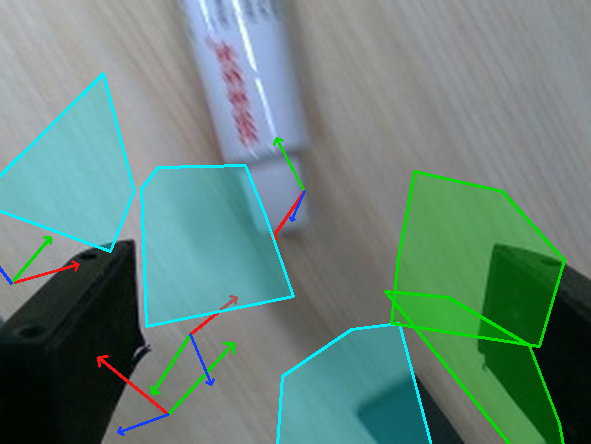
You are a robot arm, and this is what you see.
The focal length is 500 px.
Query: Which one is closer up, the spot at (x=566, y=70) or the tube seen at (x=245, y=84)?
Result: the tube seen at (x=245, y=84)
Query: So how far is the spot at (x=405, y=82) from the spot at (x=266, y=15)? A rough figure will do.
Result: 0.04 m
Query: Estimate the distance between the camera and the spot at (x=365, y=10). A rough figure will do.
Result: 0.13 m
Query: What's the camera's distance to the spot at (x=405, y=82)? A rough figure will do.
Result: 0.13 m
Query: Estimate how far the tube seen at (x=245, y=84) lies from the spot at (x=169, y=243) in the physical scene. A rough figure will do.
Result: 0.05 m
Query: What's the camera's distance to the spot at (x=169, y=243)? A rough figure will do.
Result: 0.14 m
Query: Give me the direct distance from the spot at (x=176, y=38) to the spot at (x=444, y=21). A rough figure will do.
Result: 0.07 m
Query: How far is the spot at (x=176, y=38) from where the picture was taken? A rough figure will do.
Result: 0.13 m
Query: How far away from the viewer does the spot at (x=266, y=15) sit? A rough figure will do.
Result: 0.12 m
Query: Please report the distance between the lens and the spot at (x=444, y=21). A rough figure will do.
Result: 0.13 m
